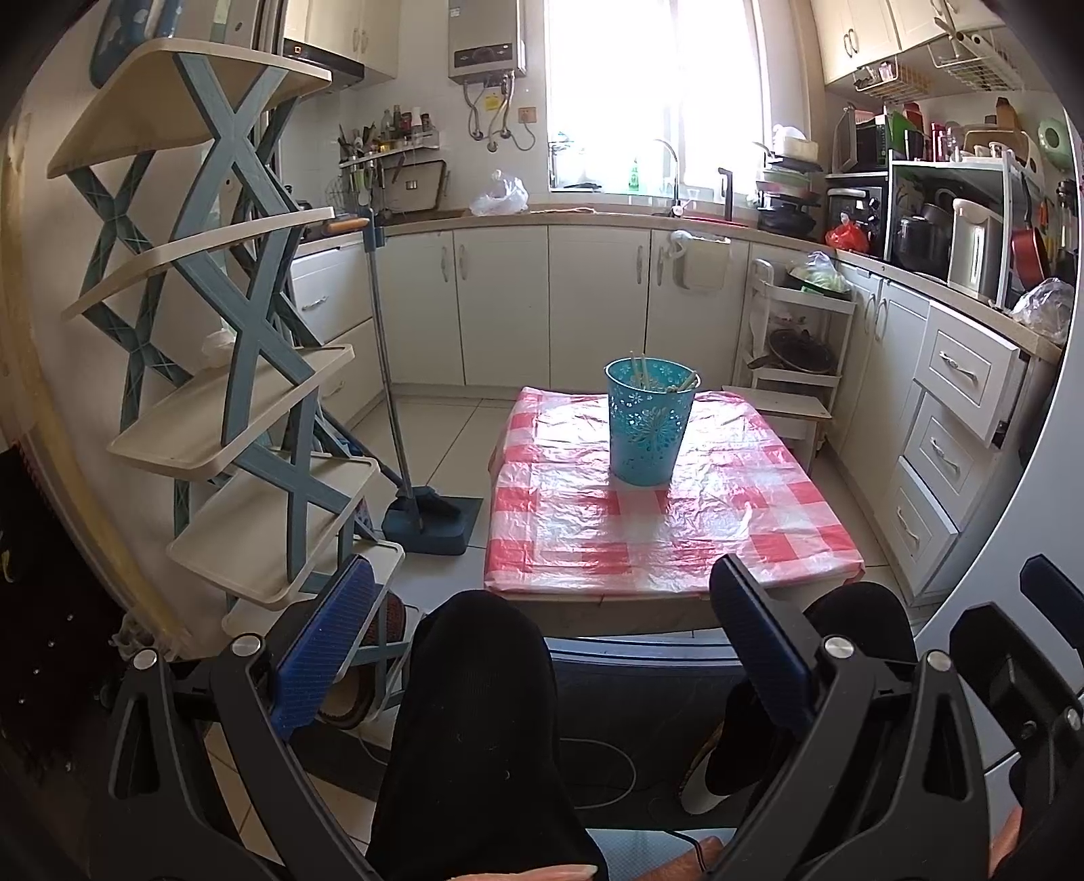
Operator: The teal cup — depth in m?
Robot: about 0.514 m
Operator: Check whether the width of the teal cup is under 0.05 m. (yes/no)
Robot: no
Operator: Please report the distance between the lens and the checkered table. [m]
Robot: about 0.499 m
